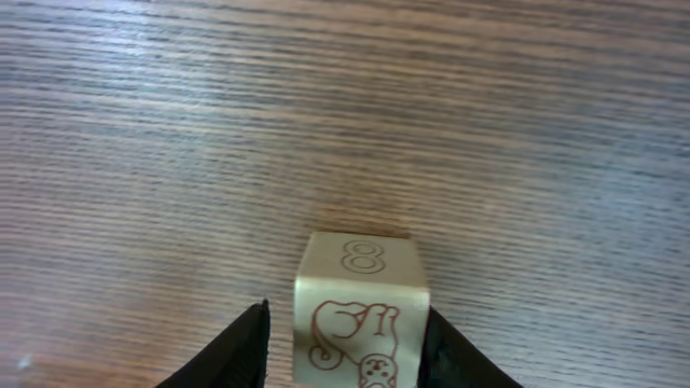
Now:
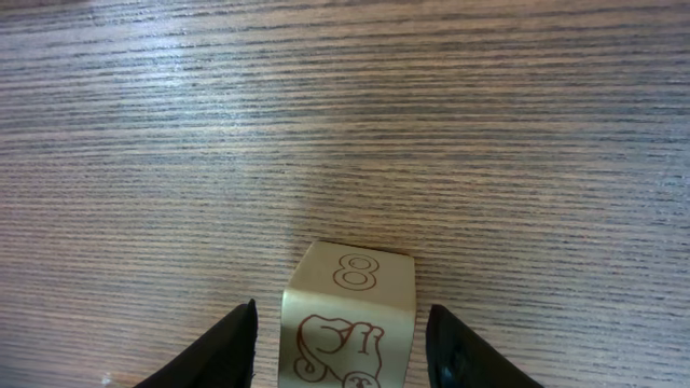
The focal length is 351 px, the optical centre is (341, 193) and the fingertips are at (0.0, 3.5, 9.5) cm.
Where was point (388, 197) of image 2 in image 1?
[347, 192]
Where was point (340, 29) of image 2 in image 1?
[316, 23]
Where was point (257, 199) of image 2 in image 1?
[214, 183]
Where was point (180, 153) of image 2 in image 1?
[135, 126]
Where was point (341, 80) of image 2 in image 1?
[311, 73]
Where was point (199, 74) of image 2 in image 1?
[165, 46]
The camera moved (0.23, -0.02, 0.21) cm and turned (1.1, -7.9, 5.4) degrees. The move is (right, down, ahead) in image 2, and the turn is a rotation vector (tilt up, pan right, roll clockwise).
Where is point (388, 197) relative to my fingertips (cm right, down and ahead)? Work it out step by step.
Match in image 1: (347, 192)
Lens distortion: small
Without the rotation = (347, 192) rotated by (-1.1, 7.9, -5.4) degrees = (396, 196)
Shift in x = 396 - 388 = 8 px, too small to triangulate
Depth ≈ 9.9 cm
Right of the camera = (x - centre x) × depth / focal length = (388 - 341) × 9.9 / 351 = 1.3 cm
Down from the camera = (y - centre y) × depth / focal length = (197 - 193) × 9.9 / 351 = 0.1 cm
Offset = (right, down, depth) - fingertips = (1.3, 0.1, 9.9) - (0.0, 3.5, 9.5) = (1.3, -3.4, 0.4) cm
Between the fingers? no
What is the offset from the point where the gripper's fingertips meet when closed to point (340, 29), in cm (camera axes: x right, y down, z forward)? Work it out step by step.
Match in image 1: (316, 23)
Lens distortion: small
Without the rotation = (316, 23) rotated by (-1.1, 7.9, -5.4) degrees = (349, 33)
Shift in x = 349 - 340 = 9 px, too small to triangulate
Depth ≈ 9.0 cm
Right of the camera = (x - centre x) × depth / focal length = (340 - 341) × 9.0 / 351 = 0.0 cm
Down from the camera = (y - centre y) × depth / focal length = (29 - 193) × 9.0 / 351 = -4.2 cm
Offset = (right, down, depth) - fingertips = (0.0, -4.2, 9.0) - (0.0, 3.5, 9.5) = (0.0, -7.7, -0.5) cm
Between the fingers? no
